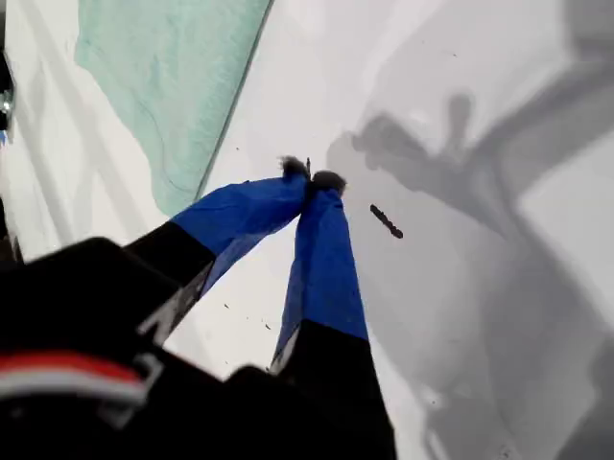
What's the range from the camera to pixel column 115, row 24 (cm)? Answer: 43.2 centimetres
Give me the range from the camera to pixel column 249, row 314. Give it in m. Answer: 0.349 metres
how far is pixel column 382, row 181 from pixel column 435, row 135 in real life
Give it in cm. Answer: 3.7 centimetres
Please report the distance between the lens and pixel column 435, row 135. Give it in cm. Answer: 21.6 centimetres
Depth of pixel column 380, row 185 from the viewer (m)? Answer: 0.243 metres
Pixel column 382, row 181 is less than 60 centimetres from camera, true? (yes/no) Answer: yes
